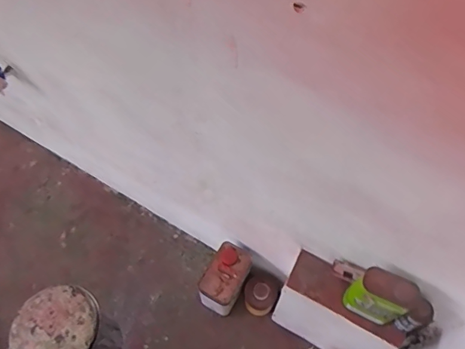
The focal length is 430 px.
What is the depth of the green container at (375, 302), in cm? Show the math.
Edge pixels: (345, 291), (408, 311)
Actual size ≈ 14.7 cm
Size in pixels = √((408 − 345)² + (311 − 291)²) = 66 px
Depth = focal length × actual size ÷ size in pixels = 430 × 14.7 ÷ 66 = 95.8 cm
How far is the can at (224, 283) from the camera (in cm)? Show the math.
Edge pixels: (240, 248), (208, 308)
Actual size ≈ 21.8 cm
Size in pixels = √((240 − 208)² + (308 − 248)²) = 68 px
Depth = focal length × actual size ÷ size in pixels = 430 × 21.8 ÷ 68 = 137.9 cm
